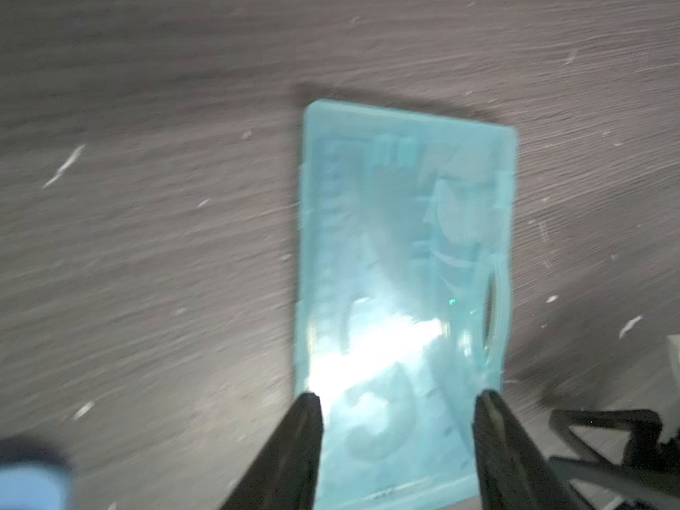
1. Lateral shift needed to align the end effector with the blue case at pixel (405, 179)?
right by 13mm
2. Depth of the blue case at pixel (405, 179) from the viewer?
244mm
